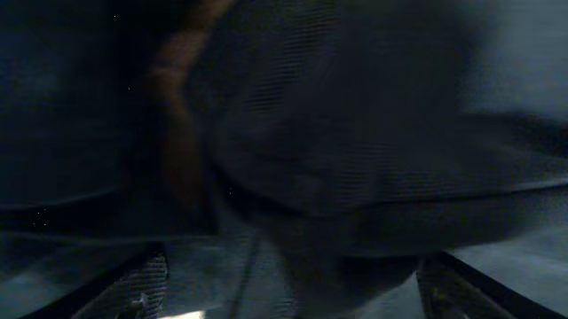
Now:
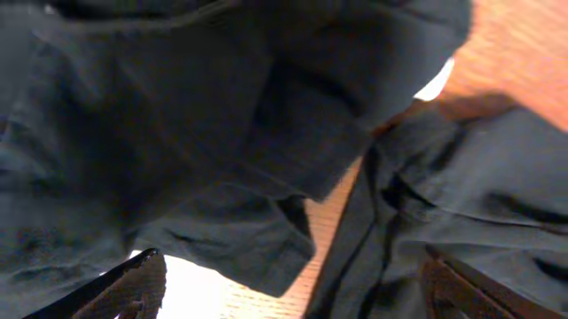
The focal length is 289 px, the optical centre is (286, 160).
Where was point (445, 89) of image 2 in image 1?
out of view
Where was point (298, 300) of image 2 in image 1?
out of view
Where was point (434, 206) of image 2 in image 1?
[293, 206]
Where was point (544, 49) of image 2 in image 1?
out of view
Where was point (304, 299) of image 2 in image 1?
out of view
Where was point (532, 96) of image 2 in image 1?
out of view
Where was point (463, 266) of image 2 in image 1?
on the gripper
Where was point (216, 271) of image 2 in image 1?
out of view
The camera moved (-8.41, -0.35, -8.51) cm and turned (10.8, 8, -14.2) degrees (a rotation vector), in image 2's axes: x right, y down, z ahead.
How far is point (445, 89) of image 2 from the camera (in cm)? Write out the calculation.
Match in image 1: out of view, so can't triangulate
Estimated depth ≈ 18.1 cm
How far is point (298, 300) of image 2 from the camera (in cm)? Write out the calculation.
Match in image 1: out of view, so can't triangulate
Estimated depth ≈ 17.8 cm
